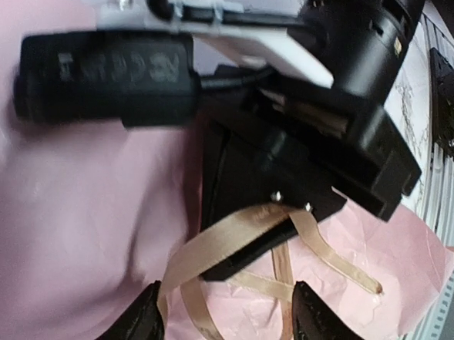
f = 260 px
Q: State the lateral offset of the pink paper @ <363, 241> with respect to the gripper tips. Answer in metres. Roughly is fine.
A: 0.09 metres right.
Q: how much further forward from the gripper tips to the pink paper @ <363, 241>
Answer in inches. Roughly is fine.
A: ~2 inches.
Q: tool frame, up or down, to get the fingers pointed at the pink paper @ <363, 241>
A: Down.
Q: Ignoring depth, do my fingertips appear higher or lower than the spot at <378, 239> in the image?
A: Lower.
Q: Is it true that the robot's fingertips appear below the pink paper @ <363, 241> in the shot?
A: Yes.
